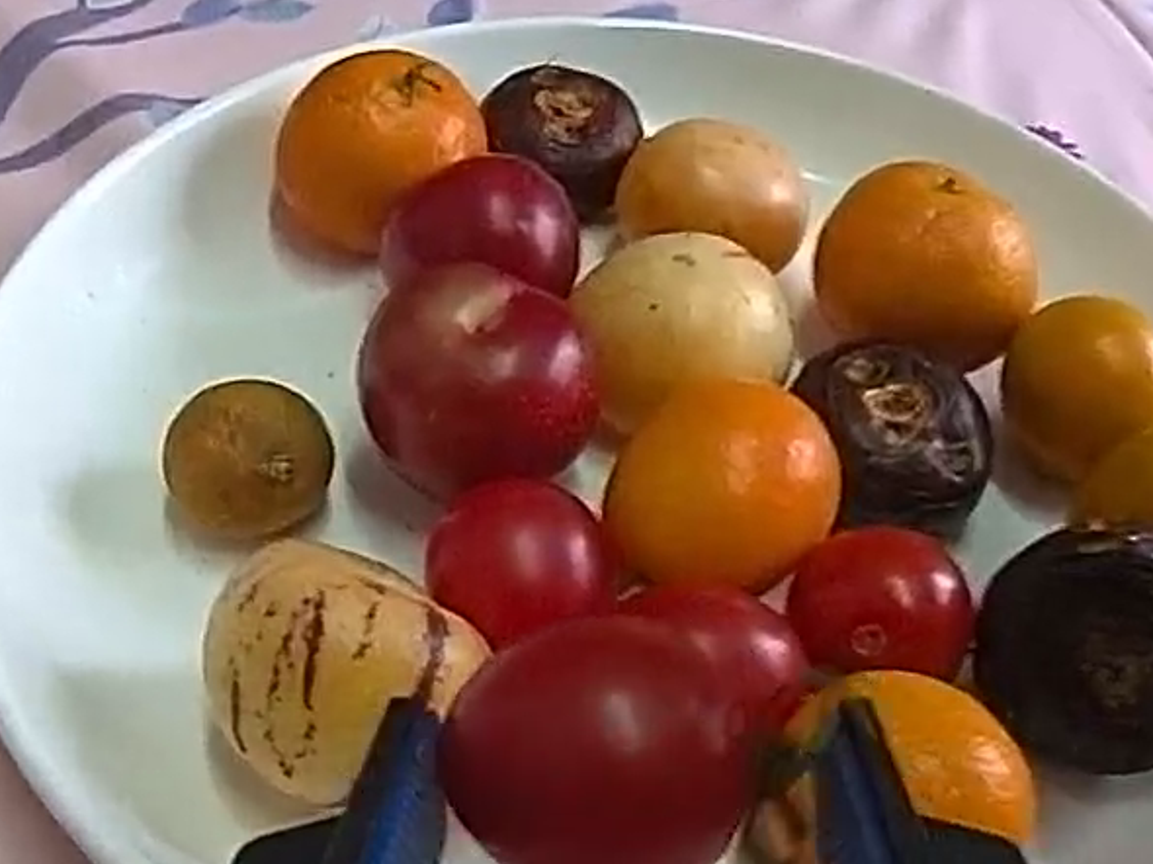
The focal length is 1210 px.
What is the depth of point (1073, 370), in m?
0.213
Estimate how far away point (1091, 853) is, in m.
0.169
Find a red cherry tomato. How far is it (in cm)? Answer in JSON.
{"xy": [518, 550], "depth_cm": 17.5}
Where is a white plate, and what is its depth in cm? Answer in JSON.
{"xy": [159, 286], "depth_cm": 22.8}
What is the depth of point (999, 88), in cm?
37.0
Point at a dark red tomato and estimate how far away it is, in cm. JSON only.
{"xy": [876, 595], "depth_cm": 17.4}
